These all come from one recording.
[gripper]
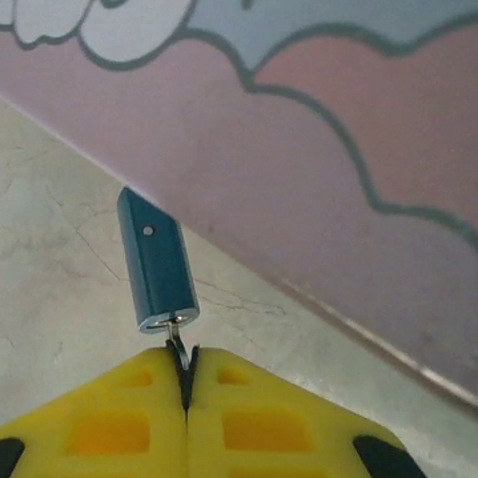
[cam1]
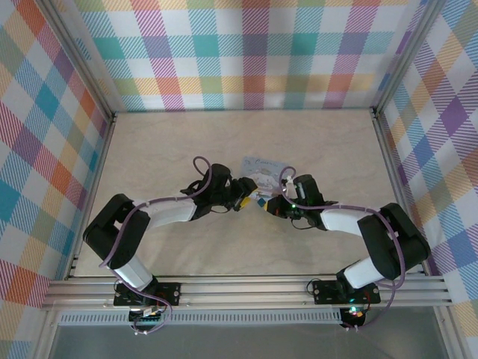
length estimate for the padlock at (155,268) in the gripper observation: 0.024 m
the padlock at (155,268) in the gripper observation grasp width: 0.012 m
